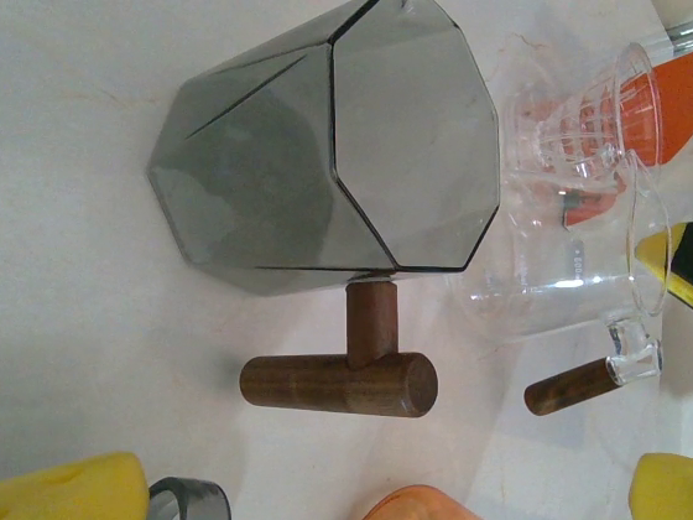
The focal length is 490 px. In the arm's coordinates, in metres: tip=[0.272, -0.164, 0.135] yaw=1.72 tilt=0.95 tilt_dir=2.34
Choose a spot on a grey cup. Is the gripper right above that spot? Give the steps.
Grey cup: pixel (331, 149)
Where the gripper would land: (138, 405)
Offset right in the picture ≈ 0.008 m
Offset up in the picture ≈ 0.072 m
Picture right, in the arm's axes = (cos(yaw), sin(yaw)) = (cos(1.72), sin(1.72)) = (-0.149, 0.989)
Picture up, in the arm's axes = (-sin(yaw), cos(yaw)) = (-0.989, -0.149)
Move = offset right · picture right + offset up · picture up = 0.008 · (-0.149, 0.989) + 0.072 · (-0.989, -0.149) = (-0.072, -0.003) m
New position = tip + move = (0.272, -0.164) + (-0.072, -0.003) = (0.200, -0.167) m
Distance to move = √((-0.072)² + (-0.003)²) = 0.072 m
Lined up (within 0.02 m)? 0.072 ≥ 0.02, so no
